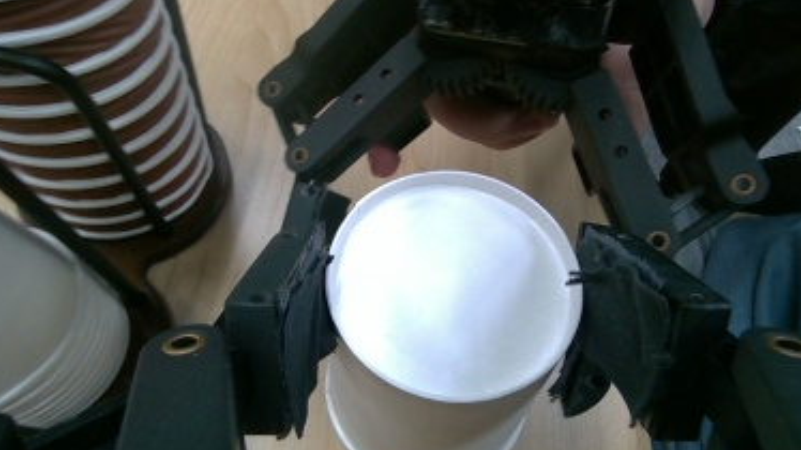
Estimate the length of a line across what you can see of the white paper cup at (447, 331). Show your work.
Real size ≈ 4.3 cm
Endpoints: (339, 331), (575, 331)
Size in the image = 575 − 339 = 236 px
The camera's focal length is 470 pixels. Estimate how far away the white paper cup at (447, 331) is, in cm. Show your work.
Distance = focal length × real size ÷ size in the image = 470 × 4.3 ÷ 236 = 8.6 cm
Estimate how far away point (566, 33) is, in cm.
11.6
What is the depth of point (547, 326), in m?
0.086
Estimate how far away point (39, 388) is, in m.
0.163
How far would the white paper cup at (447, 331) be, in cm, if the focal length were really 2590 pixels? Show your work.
Distance = focal length × real size ÷ size in the image = 2590 × 4.3 ÷ 236 = 47.2 cm
